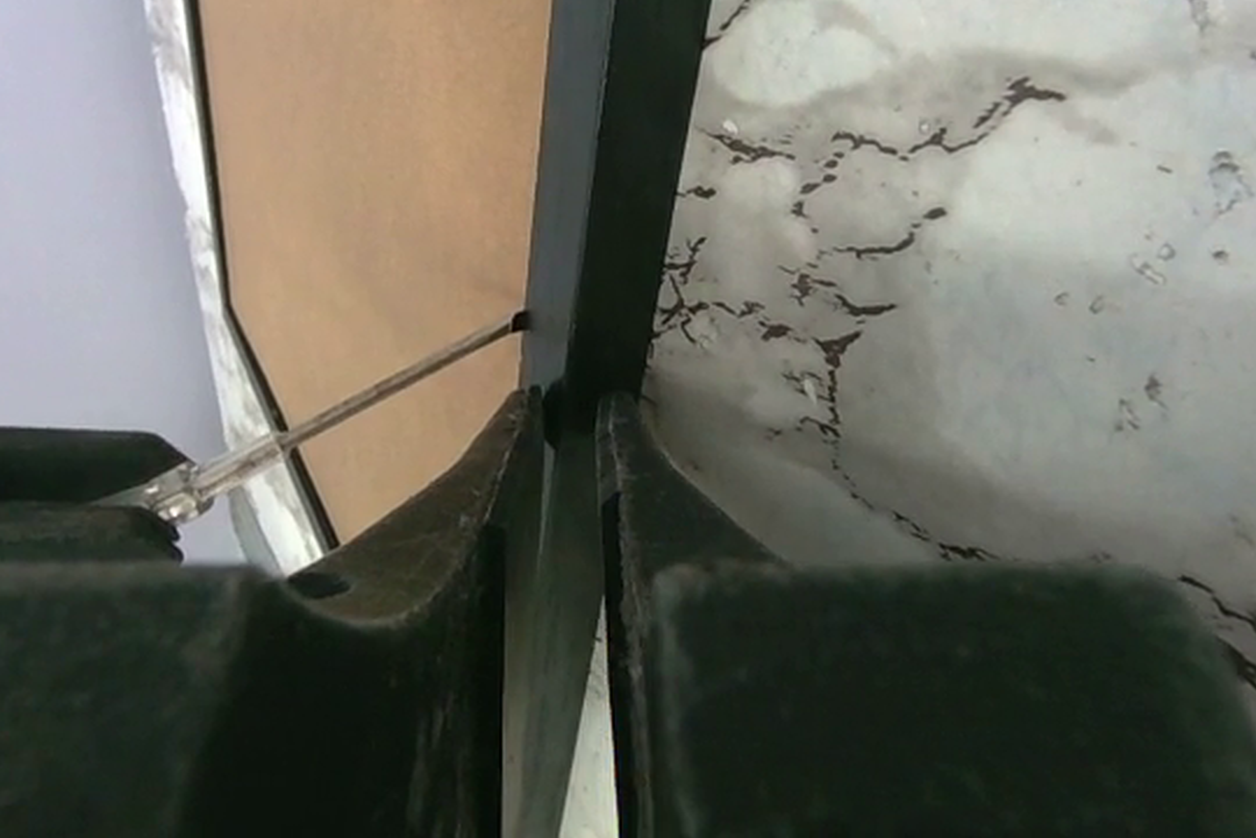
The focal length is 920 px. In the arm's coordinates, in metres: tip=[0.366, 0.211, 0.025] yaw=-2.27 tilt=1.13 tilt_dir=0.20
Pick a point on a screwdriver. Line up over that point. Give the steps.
Screwdriver: pixel (177, 494)
Where the gripper would land: (576, 410)
Gap right in the picture ~ -0.029 m
Gap up in the picture ~ -0.011 m
Picture right, in the arm's axes = (cos(yaw), sin(yaw)) = (cos(-2.27), sin(-2.27)) = (-0.644, -0.765)
Picture up, in the arm's axes = (-sin(yaw), cos(yaw)) = (0.765, -0.644)
Move = gap right * picture right + gap up * picture up = -0.029 * (-0.644, -0.765) + (-0.011) * (0.765, -0.644) = (0.010, 0.029) m
Target = tip + move = (0.366, 0.211) + (0.010, 0.029) = (0.376, 0.240) m
Length of the move = sqrt(0.010**2 + 0.029**2) = 0.031 m
Already lined up (within 0.02 m)? 0.031 >= 0.02, so no
